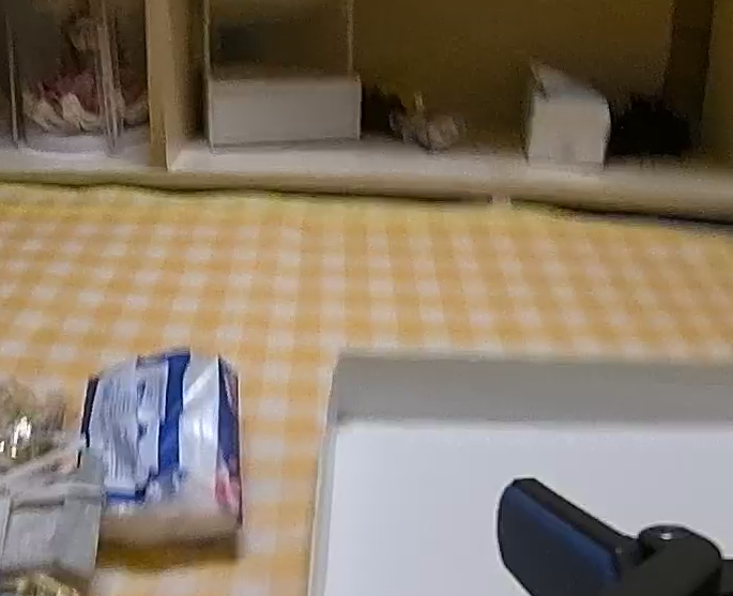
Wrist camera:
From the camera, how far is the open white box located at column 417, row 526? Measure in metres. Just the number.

0.424

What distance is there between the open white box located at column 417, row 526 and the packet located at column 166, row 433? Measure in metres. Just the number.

0.148

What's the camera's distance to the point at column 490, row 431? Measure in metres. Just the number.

0.503

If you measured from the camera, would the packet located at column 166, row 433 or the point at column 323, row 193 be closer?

packet located at column 166, row 433

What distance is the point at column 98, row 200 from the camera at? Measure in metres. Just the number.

0.767

